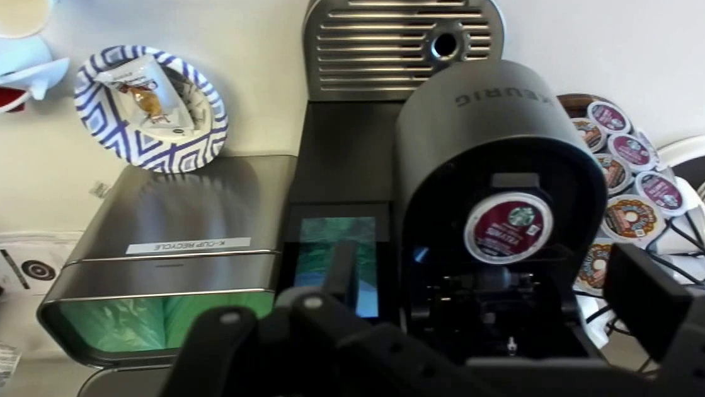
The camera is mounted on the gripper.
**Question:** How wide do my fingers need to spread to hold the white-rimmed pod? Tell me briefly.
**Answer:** In reality, the white-rimmed pod is 2.0 inches wide.

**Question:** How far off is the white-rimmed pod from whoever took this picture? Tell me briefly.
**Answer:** The white-rimmed pod sits 10.3 inches from the camera.

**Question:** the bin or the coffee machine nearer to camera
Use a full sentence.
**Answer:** Of the bin and the coffee machine, the camera is closer to the coffee machine.

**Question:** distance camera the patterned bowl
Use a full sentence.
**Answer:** From where the picture was taken, the patterned bowl is about 19.1 inches away.

